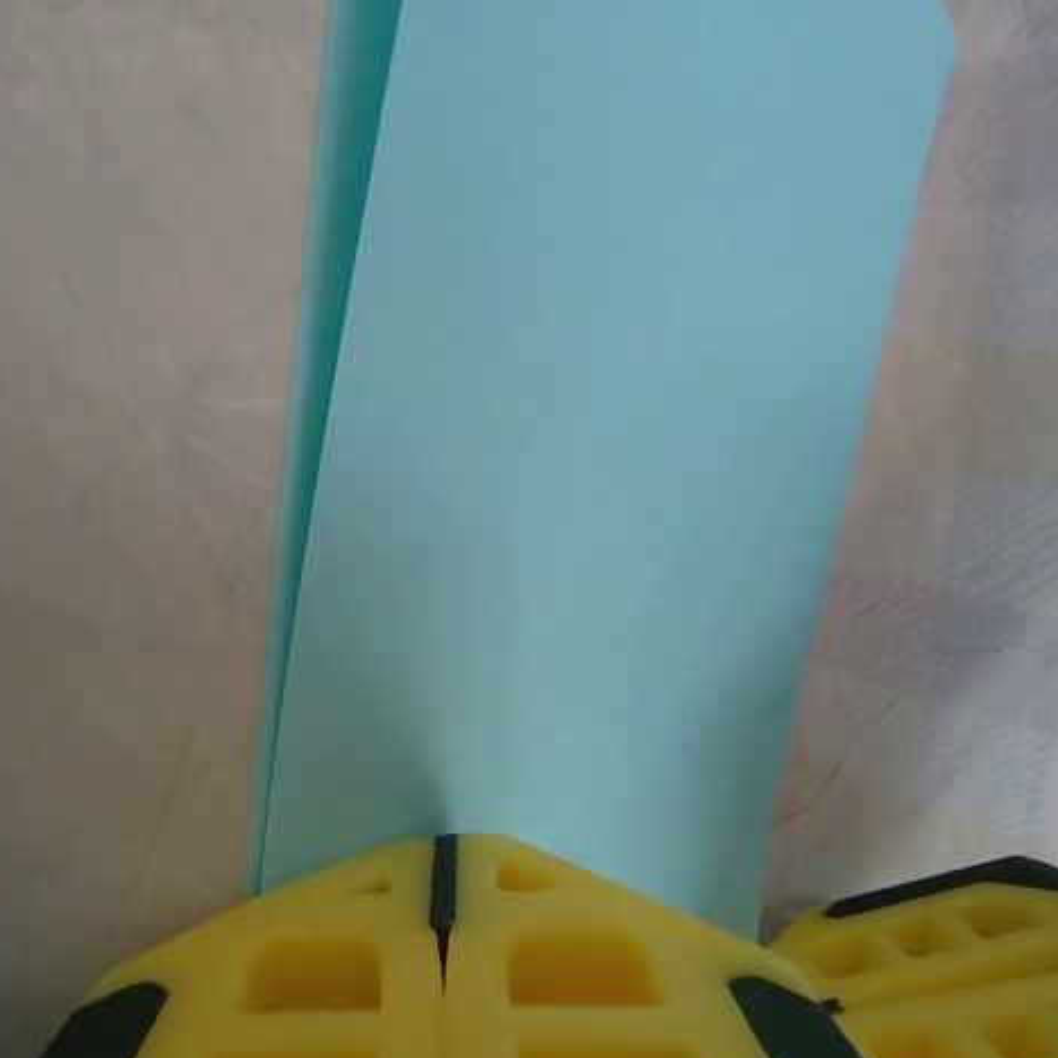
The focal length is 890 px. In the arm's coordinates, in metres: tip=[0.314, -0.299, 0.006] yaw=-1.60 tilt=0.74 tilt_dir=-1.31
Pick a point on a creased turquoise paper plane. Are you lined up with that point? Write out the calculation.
Creased turquoise paper plane: at (635, 225)
Where the gripper would land, going straight down: (441, 883)
Error right in the picture ≈ 0.017 m
Error up in the picture ≈ 0.065 m
Picture right, in the arm's axes = (cos(yaw), sin(yaw)) = (cos(-1.60), sin(-1.60)) = (-0.029, -1.000)
Picture up, in the arm's axes = (-sin(yaw), cos(yaw)) = (1.000, -0.029)
Move = error right × picture right + error up × picture up = 0.017 × (-0.029, -1.000) + 0.065 × (1.000, -0.029) = (0.065, -0.019) m
Target = tip + move = (0.314, -0.299) + (0.065, -0.019) = (0.379, -0.318) m
Distance to move = √(0.065² + (-0.019)²) = 0.068 m
Lined up (within 0.02 m)? 0.068 ≥ 0.02, so no
